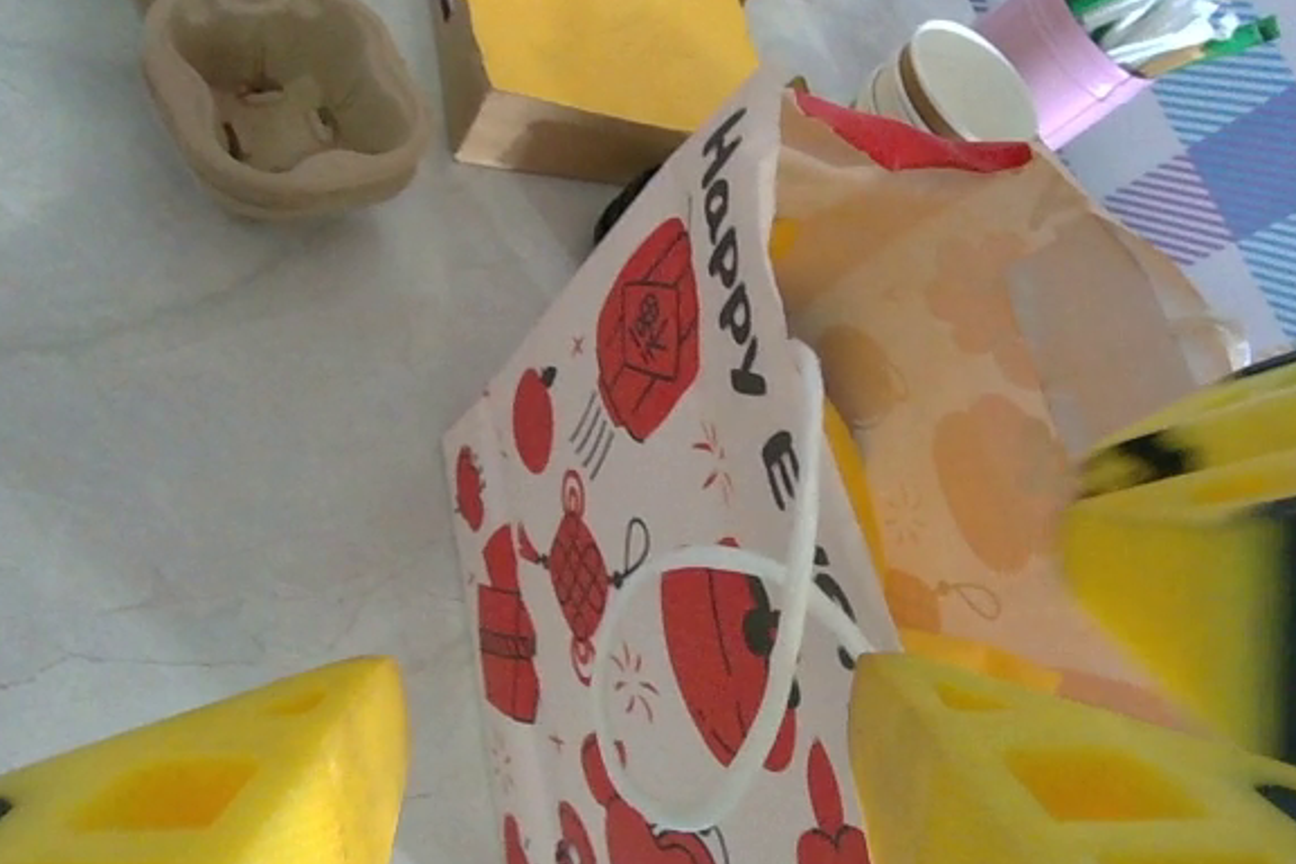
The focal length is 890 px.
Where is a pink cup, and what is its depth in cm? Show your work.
Position in the image: (1074, 84)
Endpoints: (1007, 1), (1101, 116)
Size in the image = √((1101 − 1007)² + (116 − 1)²) = 149 px
True size ≈ 9.4 cm
Distance from the camera = focal length × true size / size in the image = 890 × 9.4 / 149 = 56.1 cm
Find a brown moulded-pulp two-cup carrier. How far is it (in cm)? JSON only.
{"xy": [280, 84], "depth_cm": 40.6}
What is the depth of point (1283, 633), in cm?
11.0
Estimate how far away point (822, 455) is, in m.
0.151
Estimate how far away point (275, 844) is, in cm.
6.1
